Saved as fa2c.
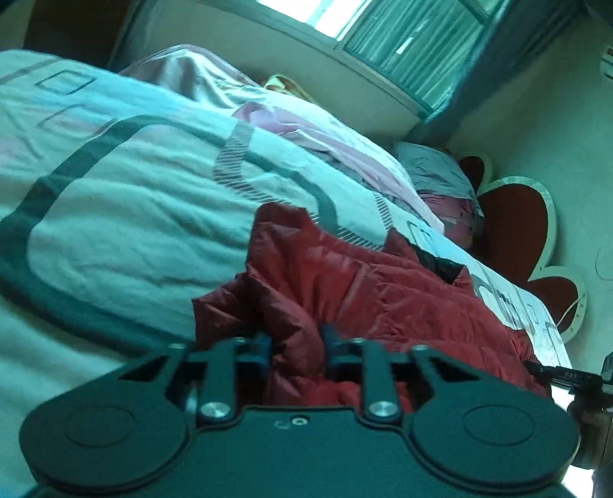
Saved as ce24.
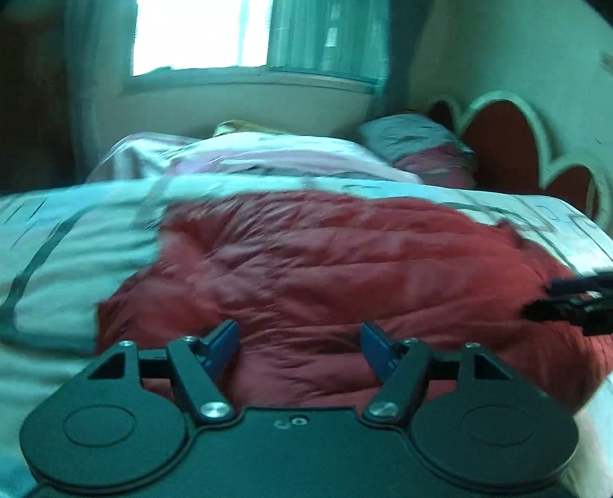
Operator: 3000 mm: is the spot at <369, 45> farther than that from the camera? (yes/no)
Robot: no
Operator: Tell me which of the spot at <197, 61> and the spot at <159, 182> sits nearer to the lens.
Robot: the spot at <159, 182>
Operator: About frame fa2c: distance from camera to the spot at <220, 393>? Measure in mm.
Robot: approximately 67 mm
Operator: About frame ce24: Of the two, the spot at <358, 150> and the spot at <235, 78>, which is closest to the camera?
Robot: the spot at <358, 150>
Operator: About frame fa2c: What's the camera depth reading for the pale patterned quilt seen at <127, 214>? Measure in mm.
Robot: approximately 150 mm
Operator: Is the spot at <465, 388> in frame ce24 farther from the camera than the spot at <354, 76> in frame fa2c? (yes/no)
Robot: no
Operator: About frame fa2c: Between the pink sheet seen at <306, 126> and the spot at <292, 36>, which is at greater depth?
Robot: the spot at <292, 36>
